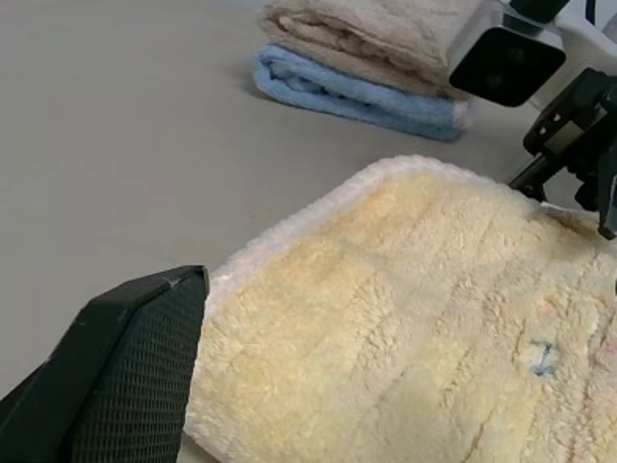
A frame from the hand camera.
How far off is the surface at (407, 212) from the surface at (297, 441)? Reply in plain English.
The distance is about 0.129 meters.

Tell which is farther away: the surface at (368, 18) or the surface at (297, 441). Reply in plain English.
Farther: the surface at (368, 18)

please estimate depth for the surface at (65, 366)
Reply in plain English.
0.069 meters from the camera.

